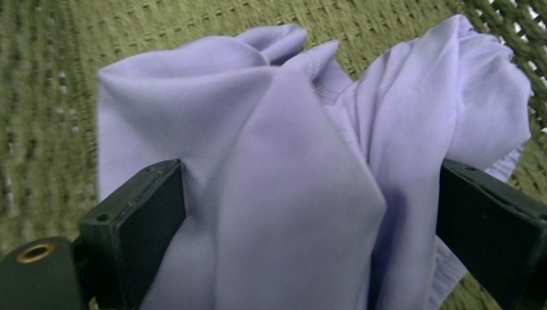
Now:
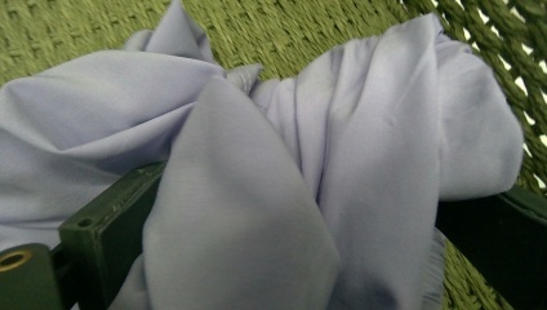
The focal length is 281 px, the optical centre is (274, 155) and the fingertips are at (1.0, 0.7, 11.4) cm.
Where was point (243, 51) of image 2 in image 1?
[320, 39]
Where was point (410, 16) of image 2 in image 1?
[466, 10]
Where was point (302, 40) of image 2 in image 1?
[369, 31]
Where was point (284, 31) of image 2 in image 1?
[354, 23]
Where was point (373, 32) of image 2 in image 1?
[431, 25]
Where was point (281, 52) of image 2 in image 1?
[352, 40]
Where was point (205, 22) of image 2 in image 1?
[290, 15]
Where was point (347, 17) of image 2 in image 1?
[409, 12]
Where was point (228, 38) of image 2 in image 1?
[309, 28]
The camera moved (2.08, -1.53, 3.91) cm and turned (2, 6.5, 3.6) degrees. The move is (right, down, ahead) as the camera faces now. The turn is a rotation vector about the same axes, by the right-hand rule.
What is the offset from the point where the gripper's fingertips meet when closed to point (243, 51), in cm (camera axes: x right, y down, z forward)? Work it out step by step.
Match in image 1: (320, 39)
Lens distortion: small
With the camera's turn undone = (320, 39) rotated by (-2, -6.5, -3.6) degrees = (280, 50)
Parallax in x = 280 - 243 = 37 px
Pixels from centre = 280 - 274 = 6 px
Depth = (focal length · move right - pixels from centre · move ahead) / parallax = (281 · 2.08 - 6 · 3.91) / 37 = (584.48 - 23.46) / 37 = 561.02 / 37 = 15.2 cm
Right of the camera = (x - centre x) · depth / focal length = (243 - 274) · 15.2 / 281 = -1.7 cm
Down from the camera = (y - centre y) · depth / focal length = (51 - 155) · 15.2 / 281 = -5.6 cm
From the fingertips = (right, down, depth) - fingertips = (-1.7, -5.6, 15.2) - (1.0, 0.7, 11.4) = (-2.7, -6.3, 3.8) cm
Between the fingers? no
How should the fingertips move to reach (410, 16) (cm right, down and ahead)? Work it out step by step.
Match in image 1: (466, 10)
Lens distortion: small
With the camera's turn undone = (466, 10) rotated by (-2, -6.5, -3.6) degrees = (412, 21)
Parallax in y = 21 - 16 = 5 px, too small to triangulate
Estimated depth ≈ 15.1 cm
Right of the camera = (x - centre x) · depth / focal length = (410 - 274) · 15.1 / 281 = 7.3 cm
Down from the camera = (y - centre y) · depth / focal length = (16 - 155) · 15.1 / 281 = -7.5 cm
From the fingertips = (right, down, depth) - fingertips = (7.3, -7.5, 15.1) - (1.0, 0.7, 11.4) = (6.3, -8.2, 3.7) cm
Between the fingers? no
